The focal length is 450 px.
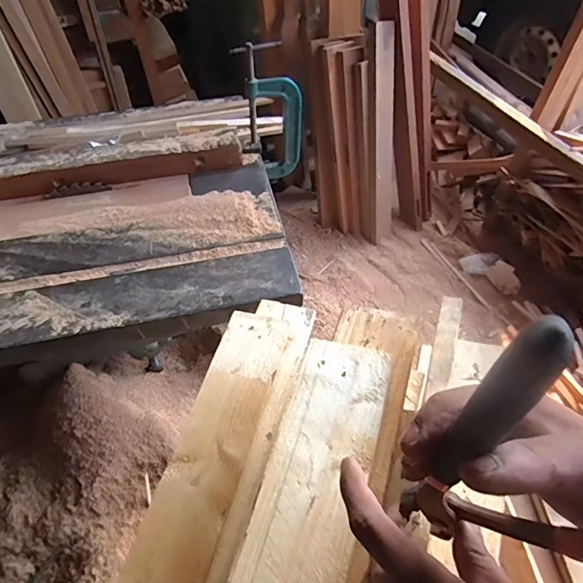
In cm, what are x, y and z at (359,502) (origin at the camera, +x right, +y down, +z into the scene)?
(3.4, 10.7, 22.7)

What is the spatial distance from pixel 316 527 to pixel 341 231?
166.7 centimetres

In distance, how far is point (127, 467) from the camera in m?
1.083

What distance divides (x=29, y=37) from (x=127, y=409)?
1319 millimetres

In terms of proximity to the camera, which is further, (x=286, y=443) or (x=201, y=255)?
(x=201, y=255)

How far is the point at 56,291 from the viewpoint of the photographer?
769 millimetres

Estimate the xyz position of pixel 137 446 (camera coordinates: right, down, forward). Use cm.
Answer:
(-38.1, 38.3, 110.5)

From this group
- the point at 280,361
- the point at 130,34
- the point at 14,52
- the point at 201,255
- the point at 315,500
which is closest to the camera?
the point at 315,500

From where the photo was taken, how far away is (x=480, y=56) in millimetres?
2254

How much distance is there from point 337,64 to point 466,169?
80.3cm

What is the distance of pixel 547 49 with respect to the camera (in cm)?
222.9

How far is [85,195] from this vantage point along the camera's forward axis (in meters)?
0.939

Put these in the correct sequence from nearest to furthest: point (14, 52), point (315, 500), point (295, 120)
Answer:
point (315, 500) → point (295, 120) → point (14, 52)

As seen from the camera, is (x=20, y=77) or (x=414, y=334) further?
(x=20, y=77)

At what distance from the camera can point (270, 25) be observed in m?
1.687

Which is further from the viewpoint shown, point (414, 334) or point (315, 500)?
point (414, 334)

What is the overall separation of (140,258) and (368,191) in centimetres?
118.5

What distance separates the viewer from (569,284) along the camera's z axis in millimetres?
1577

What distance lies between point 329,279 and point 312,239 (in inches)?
10.04

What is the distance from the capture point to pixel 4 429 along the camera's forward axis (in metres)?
1.266

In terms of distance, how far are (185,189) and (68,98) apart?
108.4cm

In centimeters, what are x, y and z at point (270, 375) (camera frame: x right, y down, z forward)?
(-2.4, 9.3, 49.8)

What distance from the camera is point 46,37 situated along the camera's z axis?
1608mm
